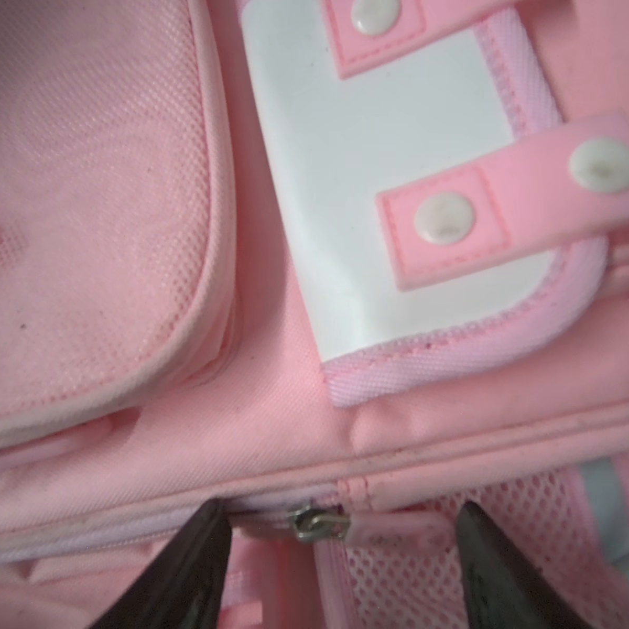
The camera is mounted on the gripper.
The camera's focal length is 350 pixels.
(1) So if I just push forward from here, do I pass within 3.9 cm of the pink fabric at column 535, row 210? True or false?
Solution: false
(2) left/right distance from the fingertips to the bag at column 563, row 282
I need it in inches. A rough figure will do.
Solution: right 2 in
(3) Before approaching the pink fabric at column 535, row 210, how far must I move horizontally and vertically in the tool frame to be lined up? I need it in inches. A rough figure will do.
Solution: right 2 in, up 3 in
